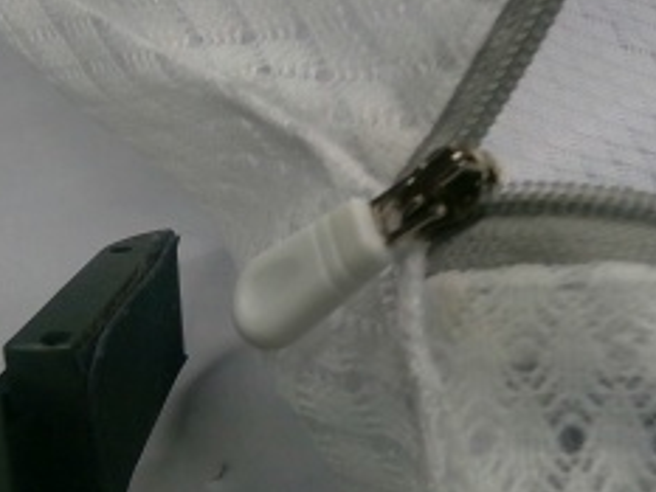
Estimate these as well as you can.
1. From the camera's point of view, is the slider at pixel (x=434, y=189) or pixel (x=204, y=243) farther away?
pixel (x=204, y=243)
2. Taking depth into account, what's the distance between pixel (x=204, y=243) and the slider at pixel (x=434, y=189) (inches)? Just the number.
3.0
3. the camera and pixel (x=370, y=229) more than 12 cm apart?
no
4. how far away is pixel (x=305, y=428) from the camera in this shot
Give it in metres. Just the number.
0.099
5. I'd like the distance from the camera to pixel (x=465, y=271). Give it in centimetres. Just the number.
5.2
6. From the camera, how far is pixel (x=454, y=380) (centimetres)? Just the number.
5.0
